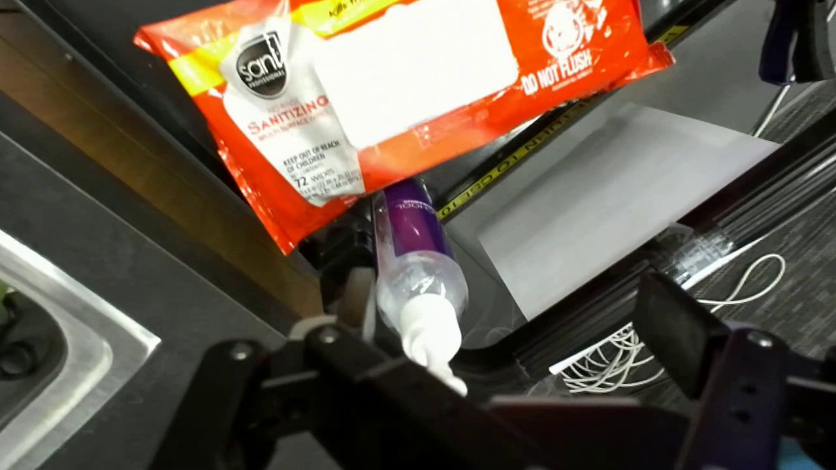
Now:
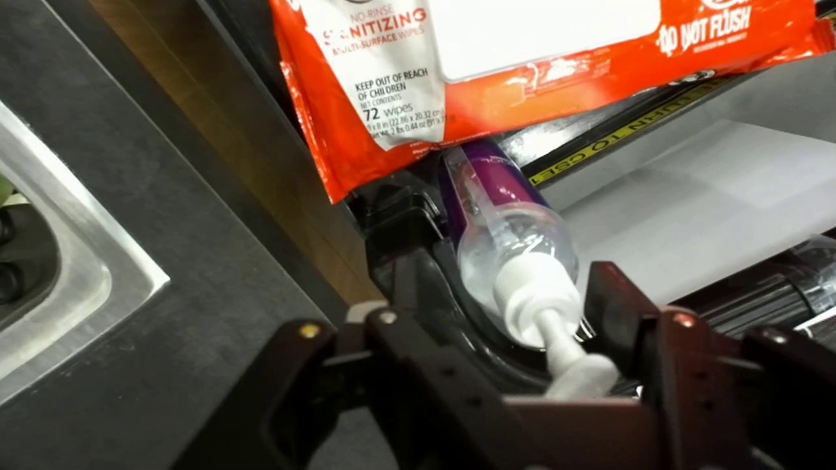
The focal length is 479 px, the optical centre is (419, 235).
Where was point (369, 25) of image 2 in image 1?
[284, 114]
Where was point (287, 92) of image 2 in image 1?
[228, 173]
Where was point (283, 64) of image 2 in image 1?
[221, 152]
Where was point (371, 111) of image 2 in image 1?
[300, 179]
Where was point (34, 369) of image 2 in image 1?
[61, 433]
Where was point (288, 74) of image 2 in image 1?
[226, 160]
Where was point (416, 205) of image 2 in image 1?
[360, 242]
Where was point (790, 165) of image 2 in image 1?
[675, 148]
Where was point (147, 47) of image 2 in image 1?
[104, 138]
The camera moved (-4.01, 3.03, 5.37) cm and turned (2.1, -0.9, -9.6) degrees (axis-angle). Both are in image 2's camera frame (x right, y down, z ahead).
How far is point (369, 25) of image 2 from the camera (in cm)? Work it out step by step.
Match in image 1: (284, 114)
Lens distortion: small
Without the rotation = (284, 114) rotated by (-2.1, 0.9, 9.6) degrees = (314, 113)
Shift in y = 113 - 25 = 88 px
Pixels from centre = 113 - 235 = -122 px
Depth = (focal length · move down - pixels from centre · move ahead) / shift = (479 · 3.03 - (-122) · 5.37) / 88 = (1451.37 - (-655.14)) / 88 = 2106.51 / 88 = 23.9 cm
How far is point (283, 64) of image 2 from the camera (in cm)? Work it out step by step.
Match in image 1: (221, 152)
Lens distortion: small
Without the rotation = (221, 152) rotated by (-2.1, 0.9, 9.6) degrees = (246, 140)
Shift in y = 140 - 64 = 76 px
Pixels from centre = 140 - 235 = -95 px
Depth = (focal length · move down - pixels from centre · move ahead) / shift = (479 · 3.03 - (-95) · 5.37) / 76 = (1451.37 - (-510.15)) / 76 = 1961.52 / 76 = 25.8 cm
